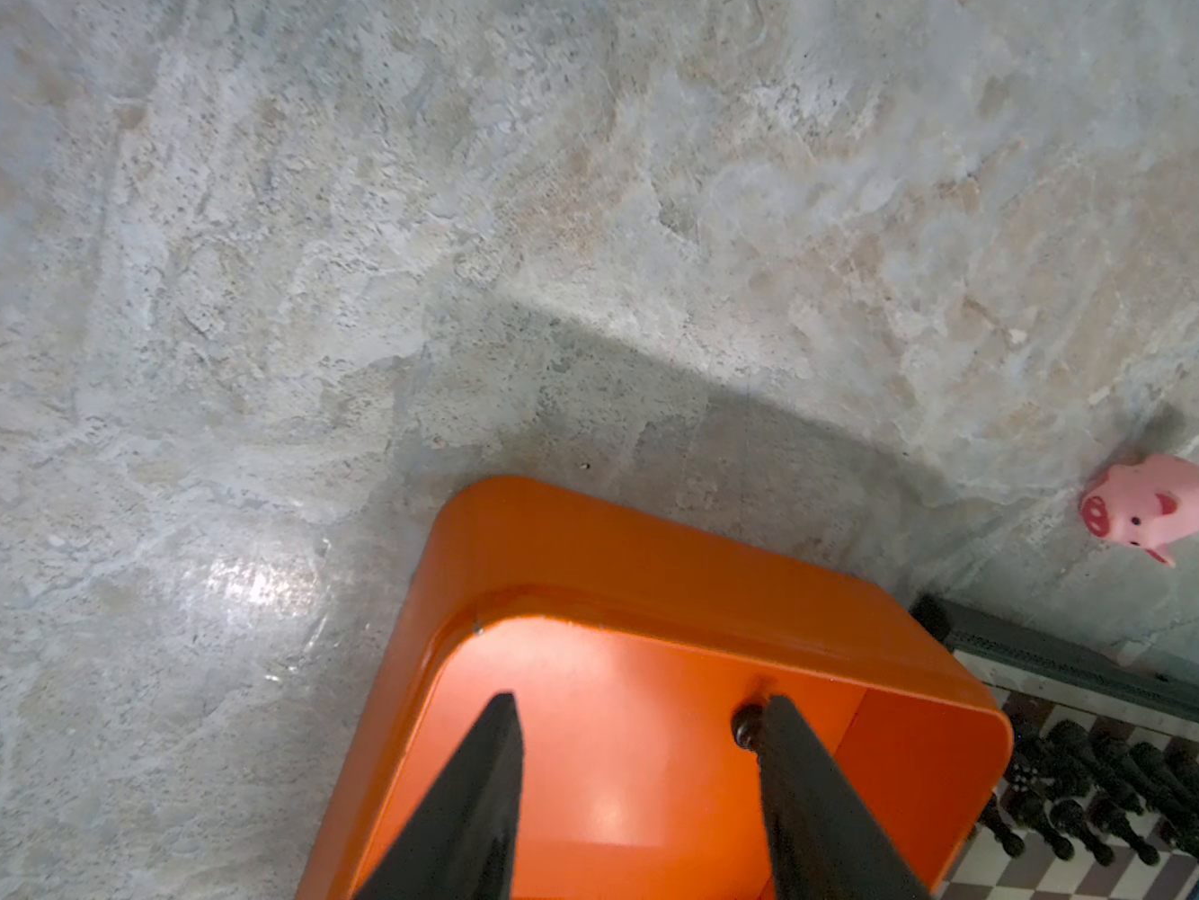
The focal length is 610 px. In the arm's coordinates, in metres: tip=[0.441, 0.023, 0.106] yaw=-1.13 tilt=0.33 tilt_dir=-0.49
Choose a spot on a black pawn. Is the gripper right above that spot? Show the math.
Black pawn: pixel (1061, 819)
Spot straight below the gripper: (548, 464)
Gap right in the picture ≈ 0.225 m
Gap up in the picture ≈ -0.185 m
Picture right, in the arm's axes = (cos(yaw), sin(yaw)) = (cos(-1.13), sin(-1.13)) = (0.427, -0.904)
Picture up, in the arm's axes = (-sin(yaw), cos(yaw)) = (0.904, 0.427)
Move = gap right × picture right + gap up × picture up = 0.225 × (0.427, -0.904) + (-0.185) × (0.904, 0.427) = (-0.071, -0.282) m
Target = tip + move = (0.441, 0.023) + (-0.071, -0.282) = (0.370, -0.259) m
Length of the move = √((-0.071)² + (-0.282)²) = 0.291 m
Lined up (within 0.02 m)? 0.291 ≥ 0.02, so no
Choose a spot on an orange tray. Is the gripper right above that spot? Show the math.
Orange tray: pixel (575, 601)
Spot straight below the gripper: (548, 464)
Gap right in the picture ≈ -0.002 m
Gap up in the picture ≈ -0.008 m
Picture right, in the arm's axes = (cos(yaw), sin(yaw)) = (cos(-1.13), sin(-1.13)) = (0.427, -0.904)
Picture up, in the arm's axes = (-sin(yaw), cos(yaw)) = (0.904, 0.427)
Move = gap right × picture right + gap up × picture up = -0.002 × (0.427, -0.904) + (-0.008) × (0.904, 0.427) = (-0.008, -0.002) m
Target = tip + move = (0.441, 0.023) + (-0.008, -0.002) = (0.433, 0.021) m
Length of the move = √((-0.008)² + (-0.002)²) = 0.008 m
Lined up (within 0.02 m)? 0.008 < 0.02, so yes
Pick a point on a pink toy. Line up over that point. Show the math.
Pink toy: pixel (1157, 501)
Spot straight below the gripper: (548, 464)
Gap right in the picture ≈ 0.231 m
Gap up in the picture ≈ -0.033 m
Picture right, in the arm's axes = (cos(yaw), sin(yaw)) = (cos(-1.13), sin(-1.13)) = (0.427, -0.904)
Picture up, in the arm's axes = (-sin(yaw), cos(yaw)) = (0.904, 0.427)
Move = gap right × picture right + gap up × picture up = 0.231 × (0.427, -0.904) + (-0.033) × (0.904, 0.427) = (0.069, -0.223) m
Target = tip + move = (0.441, 0.023) + (0.069, -0.223) = (0.510, -0.200) m
Length of the move = √(0.069² + (-0.223)²) = 0.233 m
Lined up before the move (within 0.02 m)? 0.233 ≥ 0.02, so no
